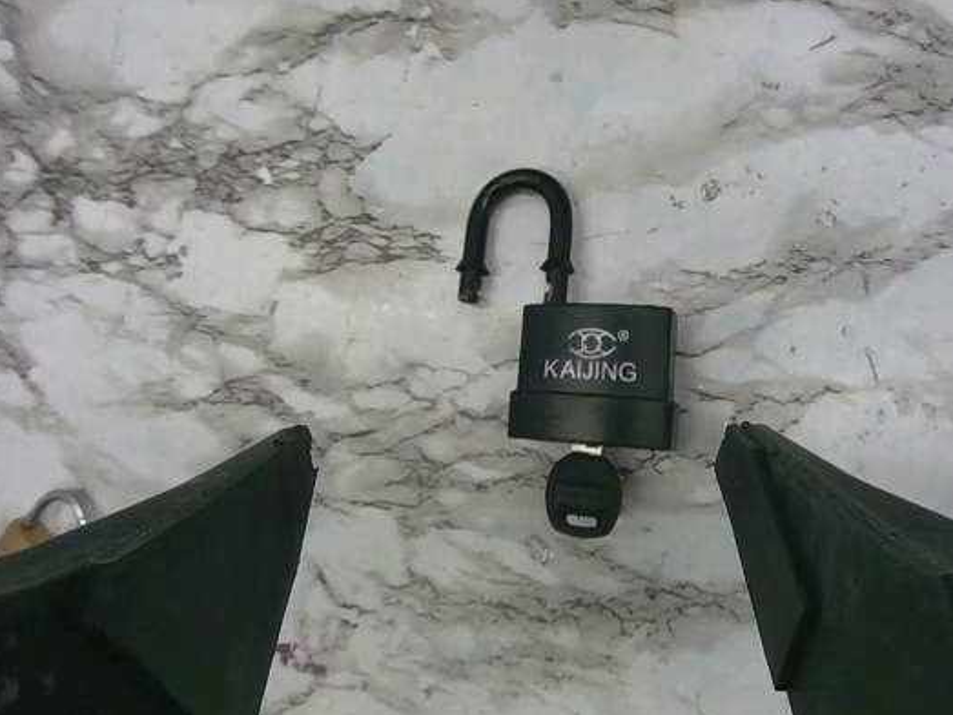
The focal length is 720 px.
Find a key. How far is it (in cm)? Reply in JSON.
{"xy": [584, 495], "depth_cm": 24.3}
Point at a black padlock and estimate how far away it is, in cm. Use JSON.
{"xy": [593, 373], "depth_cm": 23.7}
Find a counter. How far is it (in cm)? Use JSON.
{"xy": [908, 181], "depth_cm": 24.4}
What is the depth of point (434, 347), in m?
0.279
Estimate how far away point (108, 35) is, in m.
0.326
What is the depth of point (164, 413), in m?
0.305
